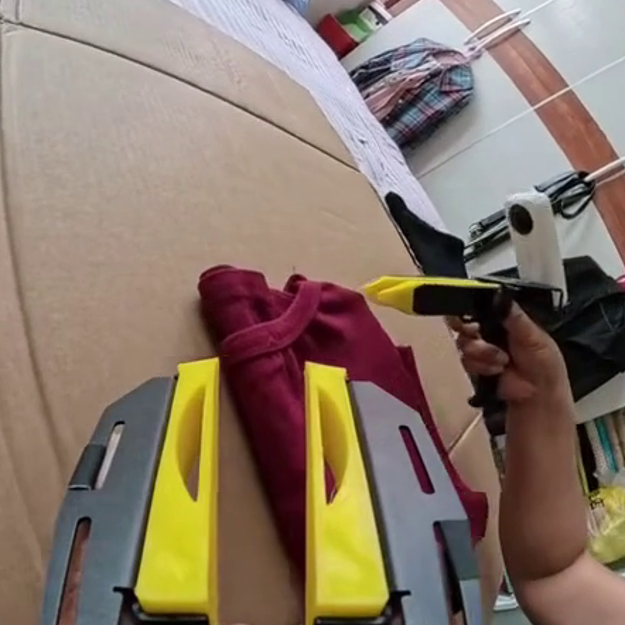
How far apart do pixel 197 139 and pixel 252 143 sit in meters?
0.135

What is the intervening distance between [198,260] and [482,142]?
3.005 m

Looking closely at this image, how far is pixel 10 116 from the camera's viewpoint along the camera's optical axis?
0.288 m

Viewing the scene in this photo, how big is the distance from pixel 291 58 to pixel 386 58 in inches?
75.29

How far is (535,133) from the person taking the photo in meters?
2.542

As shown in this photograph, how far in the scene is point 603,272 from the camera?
7.452ft

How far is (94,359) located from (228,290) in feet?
0.438

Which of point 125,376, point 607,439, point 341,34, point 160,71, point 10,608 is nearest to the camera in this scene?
point 10,608

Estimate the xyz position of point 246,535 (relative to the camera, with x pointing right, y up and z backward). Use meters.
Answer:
(-0.048, -0.171, -0.271)

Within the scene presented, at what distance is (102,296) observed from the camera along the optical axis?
0.281 metres

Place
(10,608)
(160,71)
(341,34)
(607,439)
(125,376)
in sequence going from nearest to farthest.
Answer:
(10,608) < (125,376) < (160,71) < (607,439) < (341,34)

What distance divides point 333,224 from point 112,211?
1.362 ft

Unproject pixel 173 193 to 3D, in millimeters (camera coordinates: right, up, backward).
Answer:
(-146, 132, -402)

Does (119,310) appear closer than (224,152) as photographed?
Yes

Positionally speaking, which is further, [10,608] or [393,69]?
[393,69]

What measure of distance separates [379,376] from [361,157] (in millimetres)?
1008

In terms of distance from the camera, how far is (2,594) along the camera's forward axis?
0.135m

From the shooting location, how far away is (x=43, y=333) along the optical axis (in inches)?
9.21

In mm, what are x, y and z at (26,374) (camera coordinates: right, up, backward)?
(-186, -36, -213)

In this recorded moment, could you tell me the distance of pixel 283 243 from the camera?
0.512 meters

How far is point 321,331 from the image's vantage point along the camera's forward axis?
420 millimetres

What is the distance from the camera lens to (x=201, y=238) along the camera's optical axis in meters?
0.398

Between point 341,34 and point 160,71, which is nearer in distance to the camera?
point 160,71
